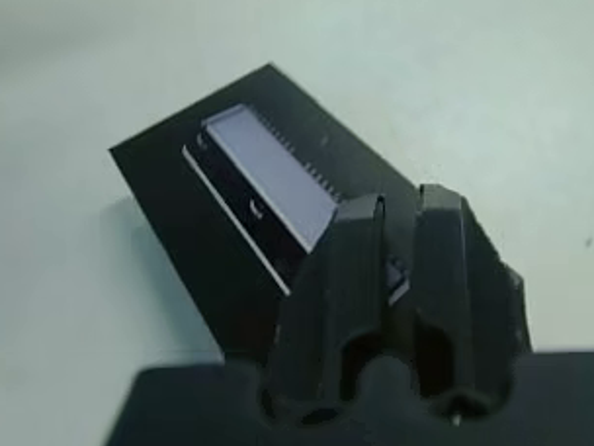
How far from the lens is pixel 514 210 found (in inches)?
6.29

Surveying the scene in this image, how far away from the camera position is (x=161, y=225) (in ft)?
0.516

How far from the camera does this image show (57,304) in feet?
0.594

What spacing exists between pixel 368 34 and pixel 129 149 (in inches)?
3.73

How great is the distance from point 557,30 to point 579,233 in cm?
8.2

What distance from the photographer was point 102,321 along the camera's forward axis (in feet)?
0.571

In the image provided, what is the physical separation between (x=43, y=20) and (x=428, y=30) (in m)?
0.158

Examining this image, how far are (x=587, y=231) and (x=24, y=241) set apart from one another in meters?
0.169

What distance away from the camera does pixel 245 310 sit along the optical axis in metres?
0.138

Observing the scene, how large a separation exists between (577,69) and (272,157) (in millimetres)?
107

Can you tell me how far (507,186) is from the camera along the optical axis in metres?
0.164

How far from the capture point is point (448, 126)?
0.181 metres

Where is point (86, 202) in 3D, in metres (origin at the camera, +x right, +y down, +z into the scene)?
(-0.065, -0.006, 0.199)

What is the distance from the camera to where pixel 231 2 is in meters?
0.239

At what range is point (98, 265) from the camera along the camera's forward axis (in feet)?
0.607

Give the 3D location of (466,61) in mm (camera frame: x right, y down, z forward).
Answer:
(58, -56, 194)

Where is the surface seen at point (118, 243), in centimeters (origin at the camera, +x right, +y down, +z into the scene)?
(-5.3, 0.6, 18.8)
